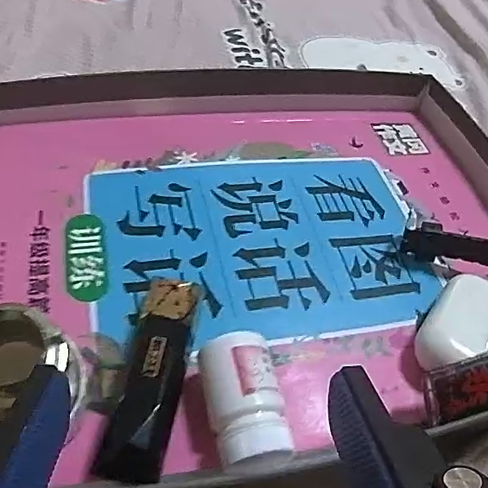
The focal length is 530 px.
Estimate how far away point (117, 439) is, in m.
0.166
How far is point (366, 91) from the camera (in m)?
0.333
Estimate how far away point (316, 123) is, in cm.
32.6
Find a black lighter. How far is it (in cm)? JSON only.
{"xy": [142, 419], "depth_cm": 16.9}
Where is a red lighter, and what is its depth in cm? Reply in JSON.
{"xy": [469, 387], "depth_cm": 17.8}
